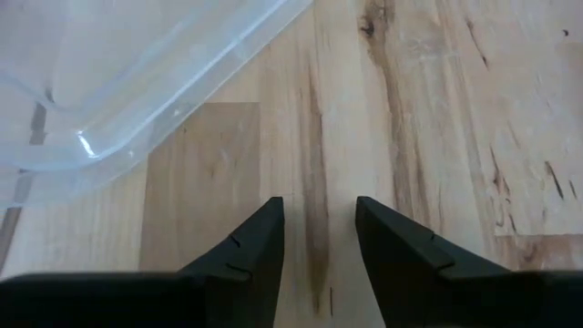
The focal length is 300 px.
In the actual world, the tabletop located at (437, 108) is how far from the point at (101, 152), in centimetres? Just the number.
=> 13.8
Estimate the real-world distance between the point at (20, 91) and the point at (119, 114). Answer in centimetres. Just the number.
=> 4.3
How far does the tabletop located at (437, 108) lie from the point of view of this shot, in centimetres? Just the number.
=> 12.4
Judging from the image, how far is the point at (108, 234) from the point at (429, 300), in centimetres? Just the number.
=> 10.6
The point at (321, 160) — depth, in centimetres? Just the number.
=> 11.7
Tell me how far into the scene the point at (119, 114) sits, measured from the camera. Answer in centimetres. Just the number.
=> 12.0
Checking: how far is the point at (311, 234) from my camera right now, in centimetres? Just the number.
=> 11.0
